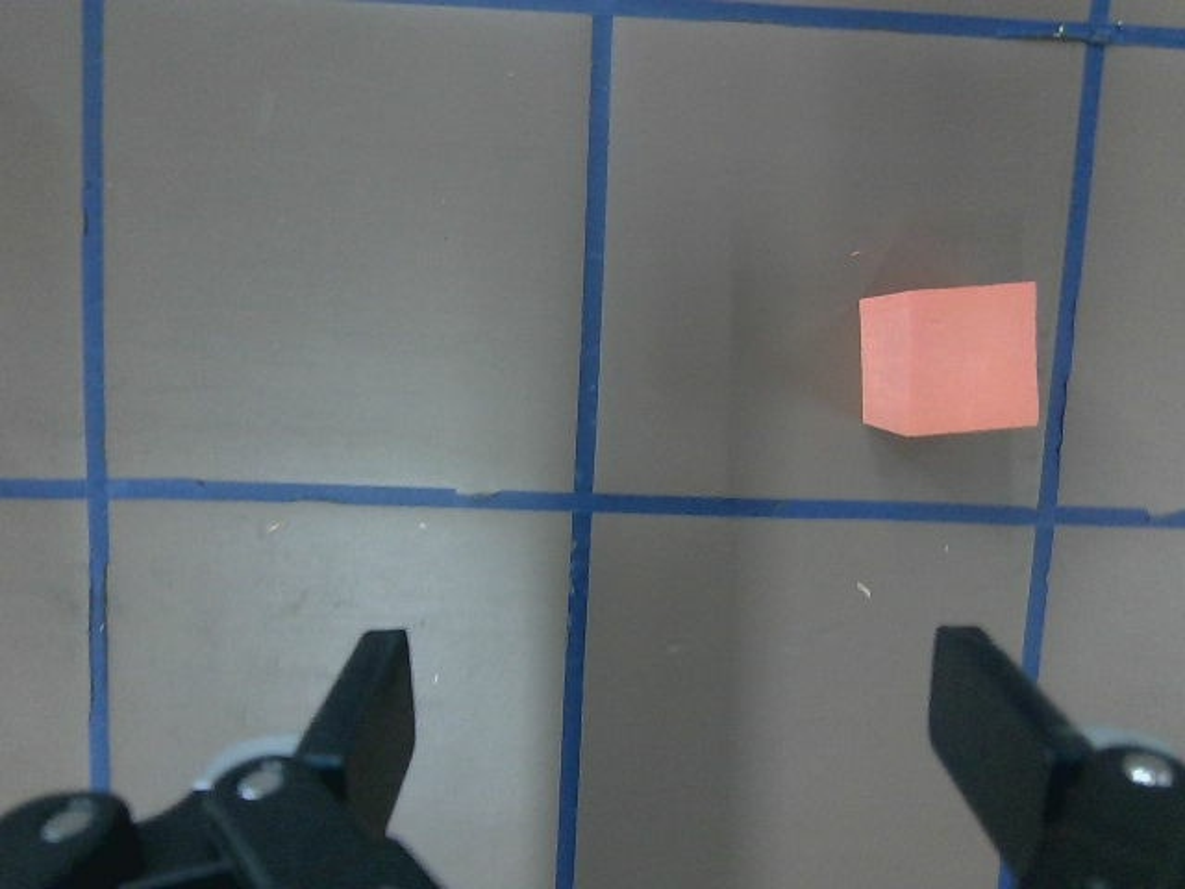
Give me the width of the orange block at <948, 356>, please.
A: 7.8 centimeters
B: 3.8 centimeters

A

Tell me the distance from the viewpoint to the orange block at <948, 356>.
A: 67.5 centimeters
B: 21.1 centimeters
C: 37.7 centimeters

C

